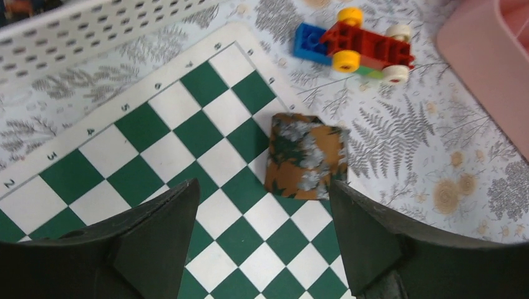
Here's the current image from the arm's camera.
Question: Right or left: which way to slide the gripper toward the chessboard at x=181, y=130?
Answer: left

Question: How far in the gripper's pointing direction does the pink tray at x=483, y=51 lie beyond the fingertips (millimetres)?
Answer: 220 millimeters

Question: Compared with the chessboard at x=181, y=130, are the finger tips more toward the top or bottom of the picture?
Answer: bottom

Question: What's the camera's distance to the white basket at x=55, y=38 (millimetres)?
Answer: 193 millimeters

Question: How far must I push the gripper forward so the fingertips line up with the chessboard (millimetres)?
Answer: 106 millimeters

